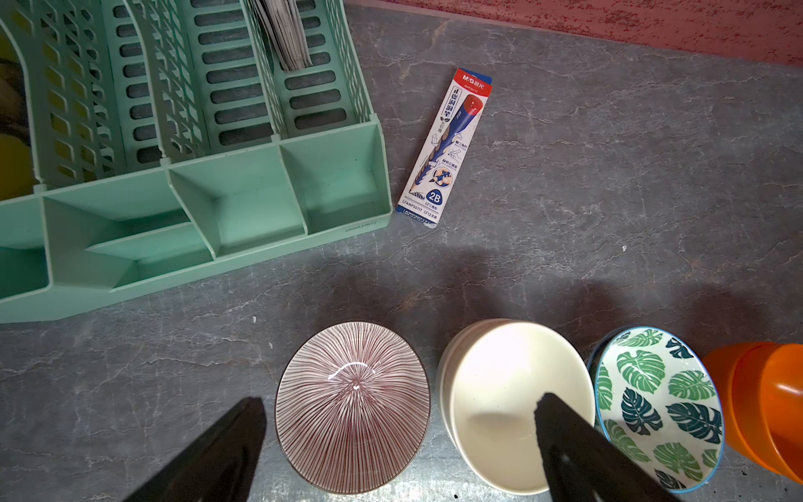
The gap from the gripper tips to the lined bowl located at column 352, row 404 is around 7.0 in.
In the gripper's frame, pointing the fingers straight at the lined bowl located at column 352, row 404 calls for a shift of 1.6 in to the left and 5.5 in down.
